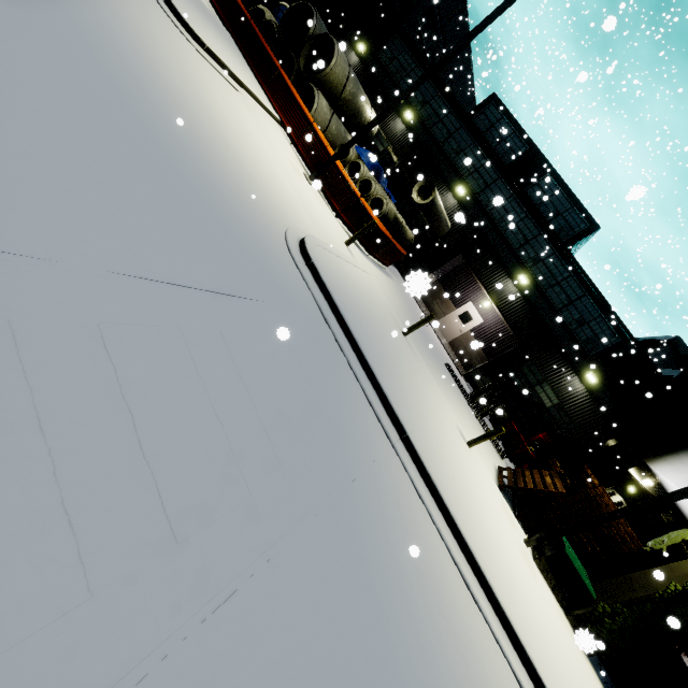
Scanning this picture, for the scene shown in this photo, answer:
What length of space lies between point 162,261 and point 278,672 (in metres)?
4.02

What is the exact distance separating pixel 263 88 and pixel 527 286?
51.4ft

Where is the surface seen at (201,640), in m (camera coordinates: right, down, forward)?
(-0.95, 1.98, 2.30)

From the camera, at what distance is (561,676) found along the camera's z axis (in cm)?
674

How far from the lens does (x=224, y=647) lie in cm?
237

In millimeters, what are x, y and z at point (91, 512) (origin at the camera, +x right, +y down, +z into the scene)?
(-1589, 1060, 2168)

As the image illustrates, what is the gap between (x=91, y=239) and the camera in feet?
10.9

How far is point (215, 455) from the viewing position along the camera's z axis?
3.16m

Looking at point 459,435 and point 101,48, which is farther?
point 459,435

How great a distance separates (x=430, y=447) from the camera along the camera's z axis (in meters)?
7.58

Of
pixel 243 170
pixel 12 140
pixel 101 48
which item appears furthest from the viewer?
pixel 243 170

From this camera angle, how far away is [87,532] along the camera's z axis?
6.89 ft

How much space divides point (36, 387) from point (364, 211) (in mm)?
12836

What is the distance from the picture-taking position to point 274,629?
9.03 ft

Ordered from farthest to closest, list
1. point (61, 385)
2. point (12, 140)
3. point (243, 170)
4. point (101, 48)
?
point (243, 170) > point (101, 48) > point (12, 140) > point (61, 385)

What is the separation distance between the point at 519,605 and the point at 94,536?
8088 millimetres

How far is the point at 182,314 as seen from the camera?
3773mm

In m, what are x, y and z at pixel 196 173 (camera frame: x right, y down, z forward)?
(-2.52, -2.91, 5.88)

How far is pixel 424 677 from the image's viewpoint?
3.88 metres

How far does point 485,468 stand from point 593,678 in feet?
17.2

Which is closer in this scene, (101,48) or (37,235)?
(37,235)

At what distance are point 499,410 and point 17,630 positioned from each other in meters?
8.23

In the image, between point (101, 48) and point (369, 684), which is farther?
point (101, 48)
